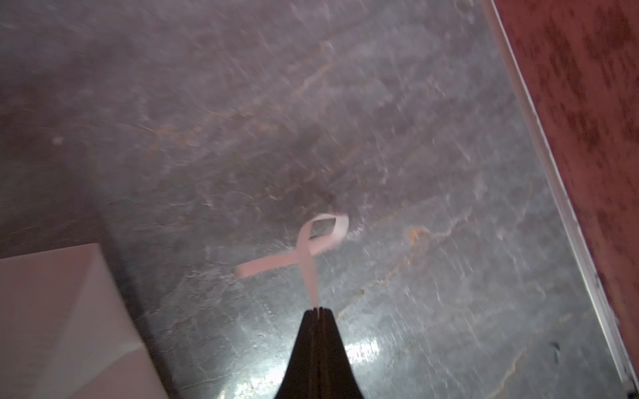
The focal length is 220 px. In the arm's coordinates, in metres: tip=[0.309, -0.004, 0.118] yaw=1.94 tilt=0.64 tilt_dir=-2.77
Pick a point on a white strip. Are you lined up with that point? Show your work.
White strip: at (304, 249)
Going straight down, the gripper lands at: (316, 277)
Offset right in the picture ≈ -0.011 m
Offset up in the picture ≈ 0.024 m
Picture right, in the arm's axes = (cos(yaw), sin(yaw)) = (cos(1.94), sin(1.94)) = (-0.361, 0.933)
Picture up, in the arm's axes = (-sin(yaw), cos(yaw)) = (-0.933, -0.361)
Move = offset right * picture right + offset up * picture up = -0.011 * (-0.361, 0.933) + 0.024 * (-0.933, -0.361) = (-0.018, -0.019) m
Target = tip + move = (0.309, -0.004) + (-0.018, -0.019) = (0.291, -0.023) m
Length of the move = sqrt((-0.018)^2 + (-0.019)^2) = 0.026 m
Lined up (within 0.02 m)? 0.026 >= 0.02, so no
